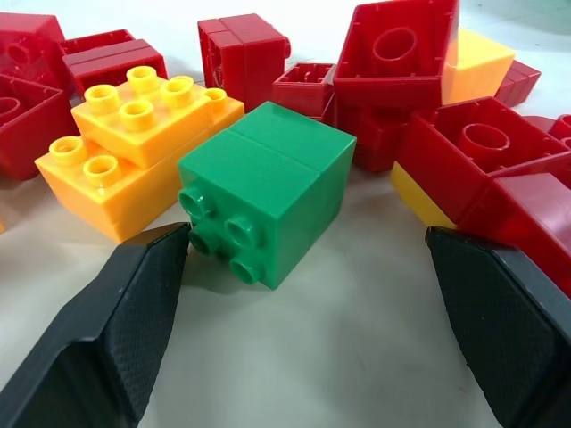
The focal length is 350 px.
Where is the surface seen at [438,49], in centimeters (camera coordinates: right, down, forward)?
(4.3, -4.7, 9.9)

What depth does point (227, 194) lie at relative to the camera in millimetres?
83

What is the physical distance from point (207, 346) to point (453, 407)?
0.058 meters

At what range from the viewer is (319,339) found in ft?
0.285

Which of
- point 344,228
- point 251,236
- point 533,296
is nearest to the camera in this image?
point 533,296

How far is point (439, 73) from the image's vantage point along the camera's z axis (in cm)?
9.4

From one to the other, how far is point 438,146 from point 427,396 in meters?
0.064

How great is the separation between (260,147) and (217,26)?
0.252 feet

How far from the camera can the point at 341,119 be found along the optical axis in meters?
0.122

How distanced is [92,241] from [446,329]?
102 millimetres

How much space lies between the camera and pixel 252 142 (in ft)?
0.315

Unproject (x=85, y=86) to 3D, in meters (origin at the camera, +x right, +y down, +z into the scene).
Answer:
(-0.072, -0.046, 0.124)

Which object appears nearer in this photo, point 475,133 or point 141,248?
point 141,248

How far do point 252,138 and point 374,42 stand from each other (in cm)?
5.0

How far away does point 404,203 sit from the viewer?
0.118 m

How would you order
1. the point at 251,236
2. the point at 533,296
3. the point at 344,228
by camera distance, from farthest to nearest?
the point at 344,228 → the point at 251,236 → the point at 533,296

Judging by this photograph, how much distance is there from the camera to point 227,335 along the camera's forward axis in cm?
8.7

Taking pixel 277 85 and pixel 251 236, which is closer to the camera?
pixel 251 236

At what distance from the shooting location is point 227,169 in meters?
0.088

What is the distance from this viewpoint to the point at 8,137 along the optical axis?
10.8cm

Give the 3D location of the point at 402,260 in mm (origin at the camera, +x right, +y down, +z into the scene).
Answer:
(34, 13, 103)
